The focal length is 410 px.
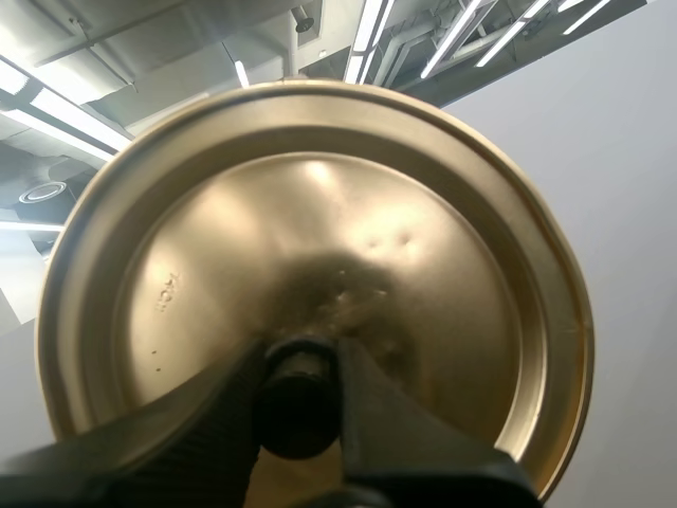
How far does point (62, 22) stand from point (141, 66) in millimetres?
608

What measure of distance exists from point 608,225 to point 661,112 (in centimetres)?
19.9

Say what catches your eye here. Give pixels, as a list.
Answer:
- gold lid [317, 264]

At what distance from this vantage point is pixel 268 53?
12.089 ft

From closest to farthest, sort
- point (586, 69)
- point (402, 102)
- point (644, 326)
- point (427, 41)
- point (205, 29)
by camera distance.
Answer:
point (402, 102) < point (644, 326) < point (586, 69) < point (205, 29) < point (427, 41)

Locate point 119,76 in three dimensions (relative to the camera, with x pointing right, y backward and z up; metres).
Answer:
(-1.866, -3.346, 1.448)

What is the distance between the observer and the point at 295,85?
0.145 metres

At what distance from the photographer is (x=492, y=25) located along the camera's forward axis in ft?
14.213

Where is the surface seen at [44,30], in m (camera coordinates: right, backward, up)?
(-2.039, -2.764, 1.509)

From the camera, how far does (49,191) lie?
3803 mm

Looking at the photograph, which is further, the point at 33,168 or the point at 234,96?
the point at 33,168

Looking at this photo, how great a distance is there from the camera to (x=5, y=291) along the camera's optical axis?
3212mm

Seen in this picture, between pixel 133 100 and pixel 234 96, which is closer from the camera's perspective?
pixel 234 96

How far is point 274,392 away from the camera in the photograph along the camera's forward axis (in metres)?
0.108

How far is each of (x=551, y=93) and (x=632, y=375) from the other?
1.379 ft

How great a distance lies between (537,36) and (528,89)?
4.906m

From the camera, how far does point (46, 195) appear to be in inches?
149.17

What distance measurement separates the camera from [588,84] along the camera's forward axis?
0.625 m
